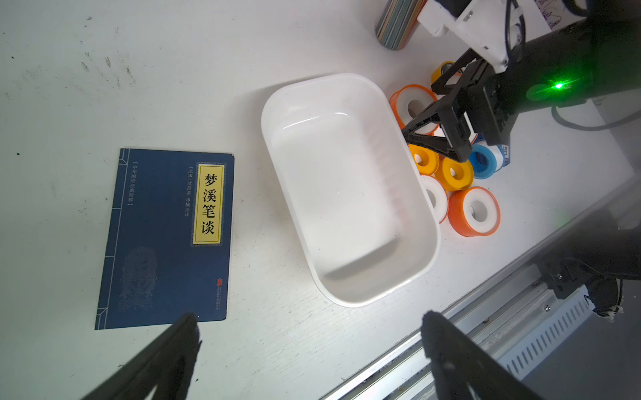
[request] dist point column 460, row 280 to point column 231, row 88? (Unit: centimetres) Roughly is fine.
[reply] roughly 42 centimetres
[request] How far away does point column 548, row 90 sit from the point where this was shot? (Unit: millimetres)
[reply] roughly 185 millimetres
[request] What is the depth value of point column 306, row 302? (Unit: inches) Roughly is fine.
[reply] roughly 11 inches
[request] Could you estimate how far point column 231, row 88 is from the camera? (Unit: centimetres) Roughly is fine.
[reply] roughly 31 centimetres
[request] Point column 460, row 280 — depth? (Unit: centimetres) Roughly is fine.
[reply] roughly 33 centimetres
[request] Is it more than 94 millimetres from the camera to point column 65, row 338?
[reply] yes
